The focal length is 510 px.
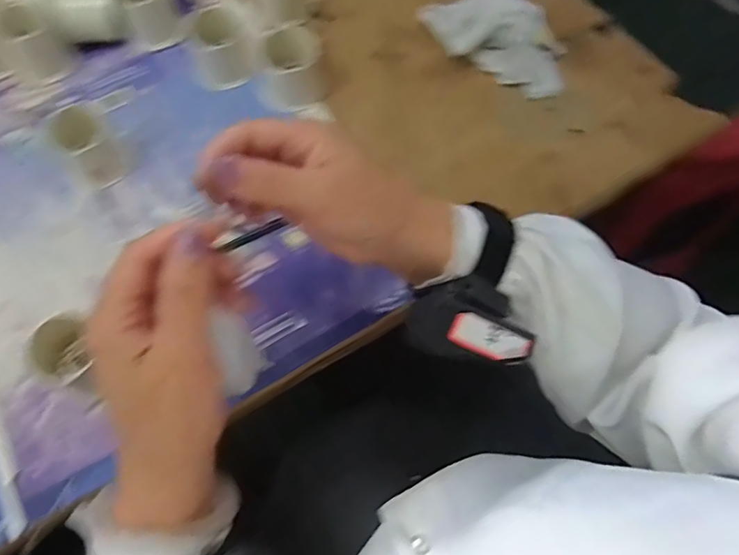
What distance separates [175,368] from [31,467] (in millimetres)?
236

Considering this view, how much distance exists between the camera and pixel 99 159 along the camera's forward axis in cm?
43.4

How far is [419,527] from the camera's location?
282mm

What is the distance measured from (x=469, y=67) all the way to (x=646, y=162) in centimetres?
18.1

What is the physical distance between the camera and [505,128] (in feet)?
1.566

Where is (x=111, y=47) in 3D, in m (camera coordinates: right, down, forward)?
(-0.258, -0.228, 0.495)

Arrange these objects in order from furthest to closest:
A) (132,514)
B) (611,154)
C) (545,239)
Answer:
1. (611,154)
2. (545,239)
3. (132,514)

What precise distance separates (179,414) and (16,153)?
368 millimetres

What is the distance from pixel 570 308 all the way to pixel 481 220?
77 mm

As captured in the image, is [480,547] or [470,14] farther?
[470,14]

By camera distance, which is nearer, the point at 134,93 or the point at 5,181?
the point at 5,181

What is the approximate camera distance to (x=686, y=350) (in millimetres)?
321

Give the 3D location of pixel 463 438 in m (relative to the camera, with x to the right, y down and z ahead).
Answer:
(0.077, 0.134, 0.435)

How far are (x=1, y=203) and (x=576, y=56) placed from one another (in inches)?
21.85

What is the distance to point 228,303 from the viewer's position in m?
0.260

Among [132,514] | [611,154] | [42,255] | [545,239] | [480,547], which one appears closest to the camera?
[132,514]

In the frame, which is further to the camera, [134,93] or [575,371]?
[134,93]

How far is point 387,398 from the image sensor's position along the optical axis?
0.447 metres

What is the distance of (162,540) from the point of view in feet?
0.753

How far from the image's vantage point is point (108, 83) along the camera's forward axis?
483 millimetres

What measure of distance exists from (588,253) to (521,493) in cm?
15.0

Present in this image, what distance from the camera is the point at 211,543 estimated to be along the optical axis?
244 mm

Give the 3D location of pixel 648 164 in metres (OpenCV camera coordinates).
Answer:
(0.242, -0.099, 0.464)
